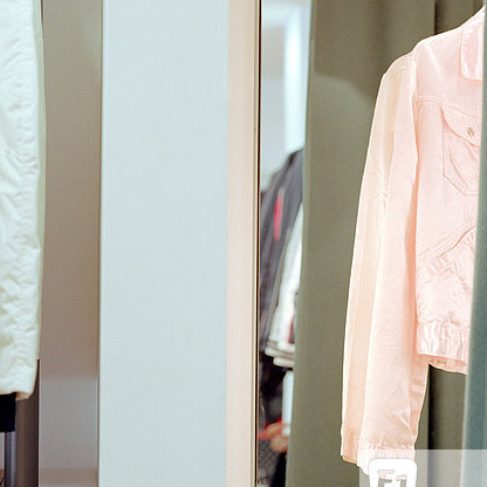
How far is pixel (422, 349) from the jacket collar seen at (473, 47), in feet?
1.5ft
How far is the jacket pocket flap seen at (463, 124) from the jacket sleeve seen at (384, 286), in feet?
0.9ft
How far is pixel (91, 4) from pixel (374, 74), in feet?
1.4ft
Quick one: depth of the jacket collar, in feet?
5.7ft
